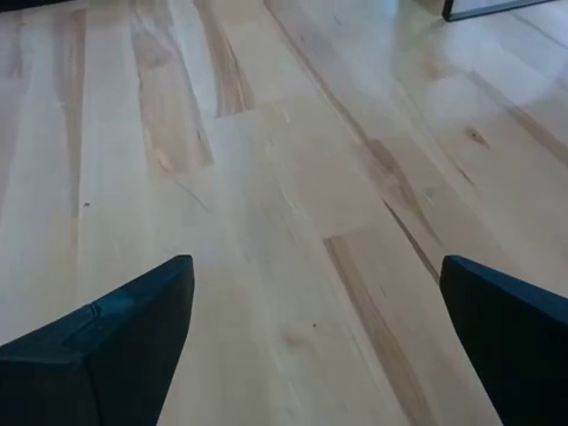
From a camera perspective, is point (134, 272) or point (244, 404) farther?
point (134, 272)

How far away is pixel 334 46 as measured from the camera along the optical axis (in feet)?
1.120

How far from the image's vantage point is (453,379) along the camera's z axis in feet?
0.529

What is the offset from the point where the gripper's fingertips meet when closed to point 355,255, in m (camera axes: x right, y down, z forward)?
(0.025, 0.004, 0.094)

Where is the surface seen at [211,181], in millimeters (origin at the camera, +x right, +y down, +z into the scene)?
(-46, -20, 244)

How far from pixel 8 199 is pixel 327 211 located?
0.658 ft

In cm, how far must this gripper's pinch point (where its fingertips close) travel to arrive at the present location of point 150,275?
4.8

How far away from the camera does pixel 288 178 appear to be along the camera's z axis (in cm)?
24.2

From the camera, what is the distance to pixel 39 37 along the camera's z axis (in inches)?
15.35

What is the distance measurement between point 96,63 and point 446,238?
1.080 feet

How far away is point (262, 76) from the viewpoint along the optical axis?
1.041ft

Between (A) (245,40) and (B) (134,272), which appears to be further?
(A) (245,40)

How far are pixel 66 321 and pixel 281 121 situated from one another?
0.229 m

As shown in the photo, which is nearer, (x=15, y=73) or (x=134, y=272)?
(x=134, y=272)

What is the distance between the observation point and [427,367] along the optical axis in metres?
0.165

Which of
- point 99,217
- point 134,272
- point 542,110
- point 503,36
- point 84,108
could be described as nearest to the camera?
point 134,272

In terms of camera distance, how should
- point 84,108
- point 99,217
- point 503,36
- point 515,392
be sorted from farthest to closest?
point 503,36 → point 84,108 → point 99,217 → point 515,392

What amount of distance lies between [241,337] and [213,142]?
14.2cm

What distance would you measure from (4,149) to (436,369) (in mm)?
311

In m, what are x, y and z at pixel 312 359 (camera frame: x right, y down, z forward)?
(0.013, 0.065, 0.171)

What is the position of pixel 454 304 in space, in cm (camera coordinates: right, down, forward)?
(4.5, 2.4, 10.0)

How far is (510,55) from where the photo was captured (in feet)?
1.039

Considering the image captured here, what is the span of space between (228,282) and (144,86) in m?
0.204

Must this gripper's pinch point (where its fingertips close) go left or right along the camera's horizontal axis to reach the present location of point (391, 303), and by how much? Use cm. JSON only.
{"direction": "right", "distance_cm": 3.9}

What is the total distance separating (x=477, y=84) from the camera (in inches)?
11.53

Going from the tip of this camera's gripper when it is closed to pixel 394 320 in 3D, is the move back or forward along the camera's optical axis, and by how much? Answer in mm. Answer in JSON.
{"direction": "forward", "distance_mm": 70}

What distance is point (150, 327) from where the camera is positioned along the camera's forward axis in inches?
3.13
